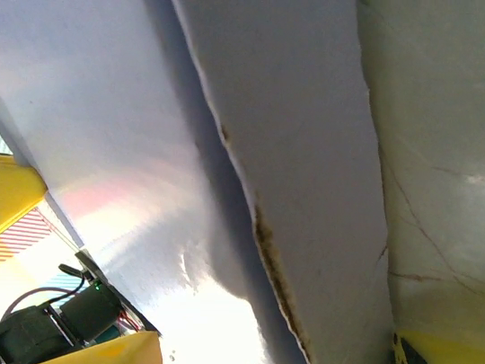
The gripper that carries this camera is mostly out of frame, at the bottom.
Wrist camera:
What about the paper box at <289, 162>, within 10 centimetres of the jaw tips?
Yep
